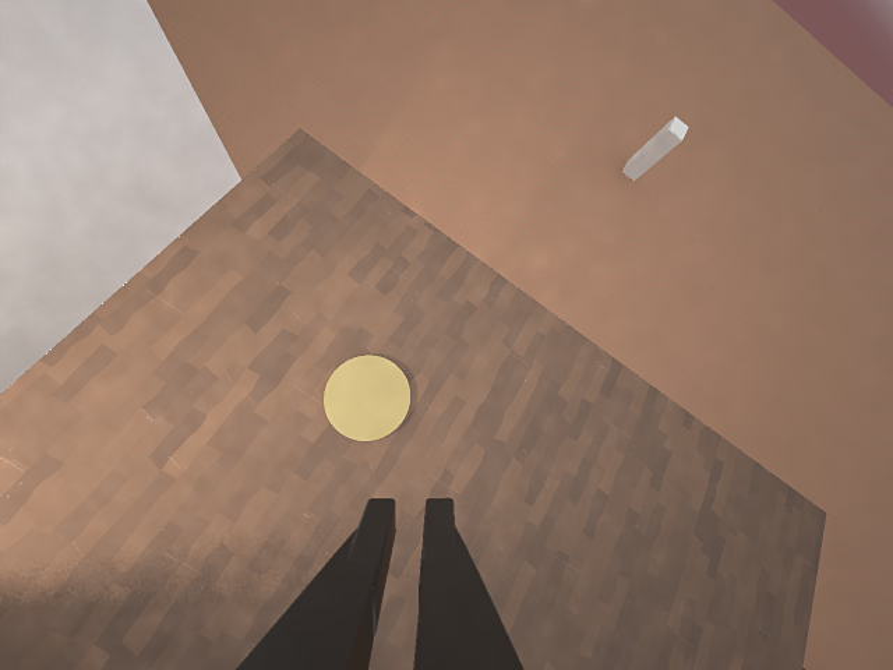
Query: remaining fingertip advance to the coaster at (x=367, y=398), in mm? Format: JSON
Result: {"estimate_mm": 269}
Query: Estimate how far the coaster sits to the left or right of the gripper tips. Report lengths in mm. Format: JSON Count left as positive.
Result: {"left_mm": 76}
Query: In the wrist-mounted camera's picture, how far above or below the tool's aim does the surface at (x=263, y=267) appear, in mm? Format: JSON Use signs: + is down.
Result: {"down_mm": -106}
Query: Compute the lateral displacement of the surface at (x=263, y=267) from the center of the fingertips. Report lengths in mm. Format: JSON Use signs: + is left.
Result: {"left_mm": 201}
